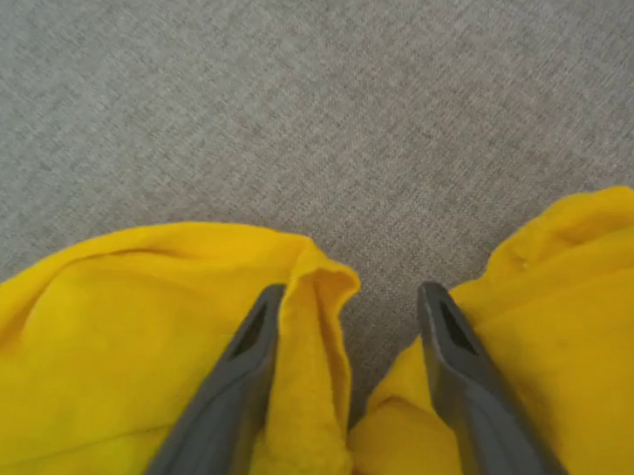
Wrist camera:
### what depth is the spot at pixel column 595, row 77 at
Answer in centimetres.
That's 12.3 centimetres.

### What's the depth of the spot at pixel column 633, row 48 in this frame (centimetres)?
Around 12.4 centimetres.

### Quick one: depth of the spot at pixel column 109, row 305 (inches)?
I'd say 3.9 inches.

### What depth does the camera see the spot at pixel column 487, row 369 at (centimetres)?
About 7.0 centimetres from the camera.

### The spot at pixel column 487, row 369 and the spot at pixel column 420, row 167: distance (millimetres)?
Straight line: 68 millimetres.

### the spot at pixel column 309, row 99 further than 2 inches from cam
Yes

